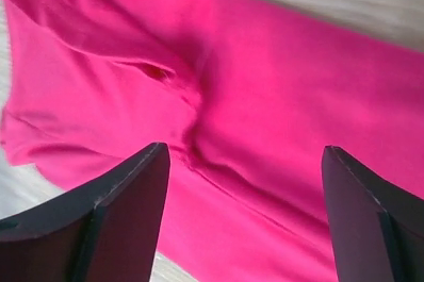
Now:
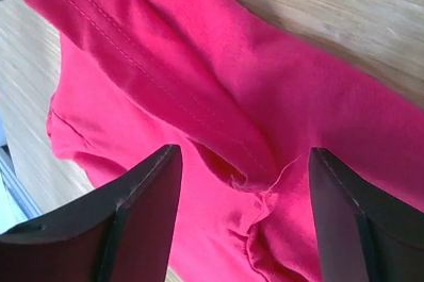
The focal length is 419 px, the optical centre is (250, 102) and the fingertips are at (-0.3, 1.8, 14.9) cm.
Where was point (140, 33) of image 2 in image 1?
[85, 9]
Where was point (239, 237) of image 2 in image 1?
[177, 150]
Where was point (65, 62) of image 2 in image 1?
[17, 62]
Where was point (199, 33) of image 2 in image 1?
[131, 2]
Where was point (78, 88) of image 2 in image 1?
[29, 84]
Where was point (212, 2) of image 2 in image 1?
out of view
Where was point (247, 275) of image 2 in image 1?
[188, 190]
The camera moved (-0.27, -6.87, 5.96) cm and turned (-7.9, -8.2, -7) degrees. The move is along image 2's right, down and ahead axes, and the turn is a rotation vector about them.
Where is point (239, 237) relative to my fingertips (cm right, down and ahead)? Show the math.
Same point in image 1: (177, 150)
Lens distortion: small
With the camera's turn undone = (177, 150) rotated by (7.9, 8.2, 7) degrees = (236, 86)
Disparity in y = 86 - 237 = -151 px
Pixels from centre = 86 - 102 = -16 px
Depth = (focal length · move down - pixels from centre · move ahead) / disparity = (419 · (-6.87) - (-16) · 5.96) / (-151) = (-2878.53 - (-95.36)) / (-151) = -2783.17 / (-151) = 18.4 cm
Right of the camera = (x - centre x) · depth / focal length = (239 - 250) · 18.4 / 419 = -0.5 cm
Down from the camera = (y - centre y) · depth / focal length = (237 - 102) · 18.4 / 419 = 5.9 cm
From the fingertips = (right, down, depth) - fingertips = (-0.5, 5.9, 18.4) - (-0.3, 1.8, 14.9) = (-0.2, 4.1, 3.5) cm
Between the fingers? no
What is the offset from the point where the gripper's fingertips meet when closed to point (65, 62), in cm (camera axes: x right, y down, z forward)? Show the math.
Same point in image 1: (17, 62)
Lens distortion: small
With the camera's turn undone = (17, 62) rotated by (7.9, 8.2, 7) degrees = (95, -17)
Disparity in y = -17 - 62 = -79 px
Pixels from centre = -17 - 102 = -119 px
Depth = (focal length · move down - pixels from centre · move ahead) / disparity = (419 · (-6.87) - (-119) · 5.96) / (-79) = (-2878.53 - (-709.24)) / (-79) = -2169.29 / (-79) = 27.5 cm
Right of the camera ≈ -12.3 cm
Down from the camera ≈ -2.7 cm
From the fingertips = (right, down, depth) - fingertips = (-12.3, -2.7, 27.5) - (-0.3, 1.8, 14.9) = (-12.0, -4.5, 12.6) cm
Between the fingers? no
